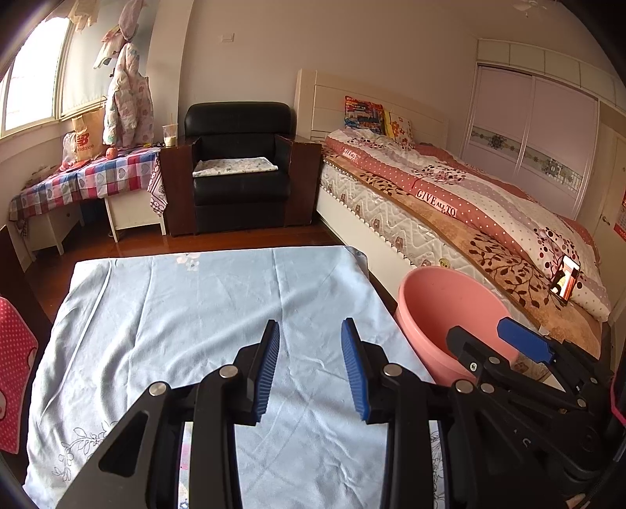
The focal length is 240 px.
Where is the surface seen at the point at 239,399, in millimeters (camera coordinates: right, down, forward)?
(-25, 46, 72)

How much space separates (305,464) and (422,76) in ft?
9.51

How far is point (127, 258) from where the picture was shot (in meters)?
0.33

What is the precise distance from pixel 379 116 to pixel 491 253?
172.5 cm

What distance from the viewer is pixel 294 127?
1683 millimetres

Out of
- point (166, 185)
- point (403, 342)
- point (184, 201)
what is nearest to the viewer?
point (403, 342)

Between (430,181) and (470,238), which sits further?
(430,181)

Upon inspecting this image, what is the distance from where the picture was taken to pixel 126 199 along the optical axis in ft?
3.51

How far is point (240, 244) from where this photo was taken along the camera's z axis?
1311 millimetres

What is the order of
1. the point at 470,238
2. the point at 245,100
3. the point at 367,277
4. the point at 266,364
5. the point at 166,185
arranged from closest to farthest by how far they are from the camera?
the point at 266,364 → the point at 367,277 → the point at 470,238 → the point at 166,185 → the point at 245,100

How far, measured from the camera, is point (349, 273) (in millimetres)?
388

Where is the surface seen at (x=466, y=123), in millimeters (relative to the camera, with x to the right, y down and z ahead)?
(1998, -1842, 2232)

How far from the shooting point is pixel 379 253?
100.3cm

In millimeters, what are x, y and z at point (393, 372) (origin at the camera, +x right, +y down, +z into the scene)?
(30, 40, 80)

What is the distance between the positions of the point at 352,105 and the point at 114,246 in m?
2.02

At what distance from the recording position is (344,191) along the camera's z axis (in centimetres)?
119.8

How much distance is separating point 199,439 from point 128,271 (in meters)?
0.38

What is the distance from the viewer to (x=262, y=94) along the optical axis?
5.017 ft

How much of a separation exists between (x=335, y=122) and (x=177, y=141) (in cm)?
123.0

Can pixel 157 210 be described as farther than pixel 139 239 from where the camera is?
No

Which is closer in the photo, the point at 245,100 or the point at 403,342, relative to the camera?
the point at 403,342

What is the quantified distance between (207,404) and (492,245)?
0.76 m

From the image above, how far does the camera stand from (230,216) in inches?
51.87
